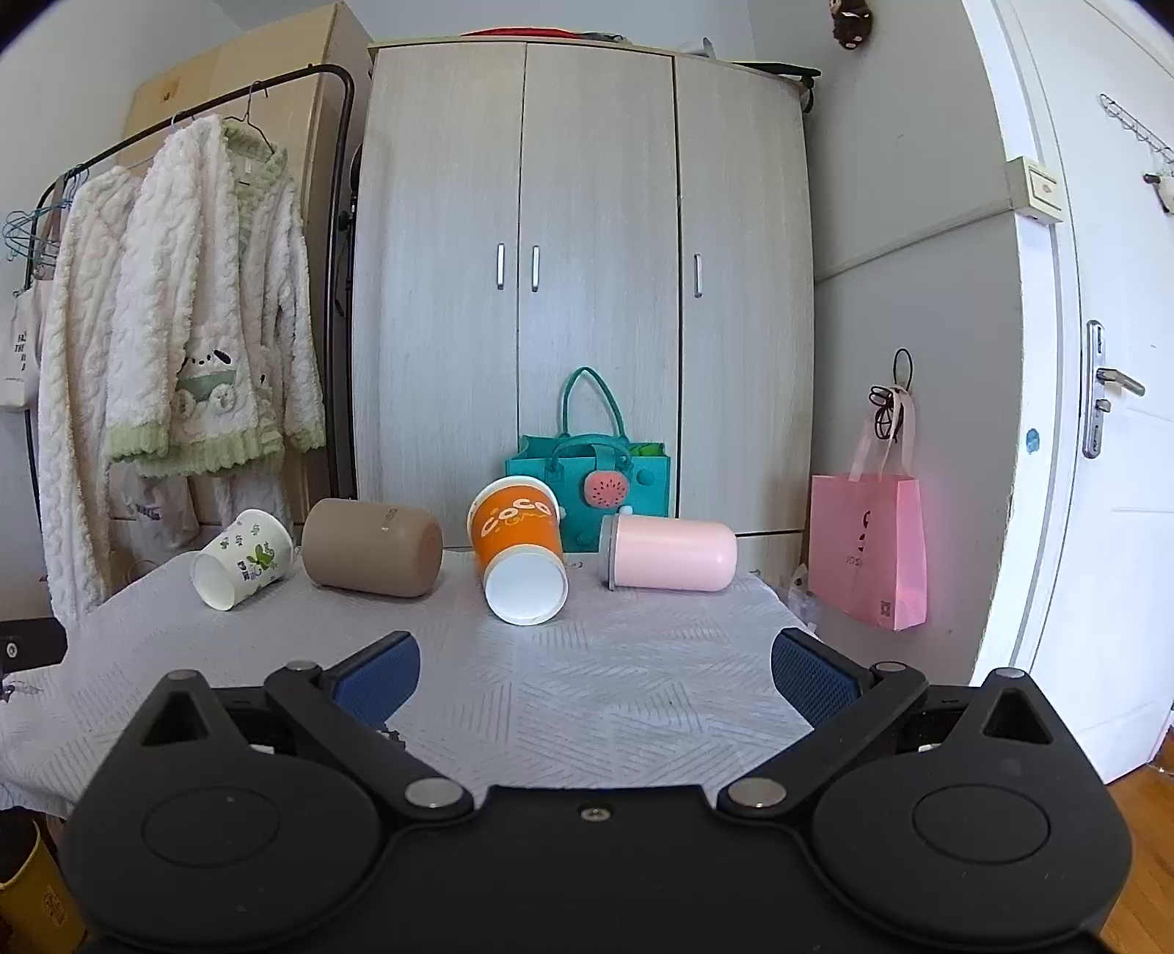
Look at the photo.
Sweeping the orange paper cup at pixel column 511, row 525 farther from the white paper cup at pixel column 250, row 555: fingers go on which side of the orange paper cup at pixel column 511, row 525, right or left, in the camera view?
left
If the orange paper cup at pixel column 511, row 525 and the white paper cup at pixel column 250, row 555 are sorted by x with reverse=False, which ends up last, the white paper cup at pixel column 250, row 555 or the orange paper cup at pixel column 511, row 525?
the orange paper cup
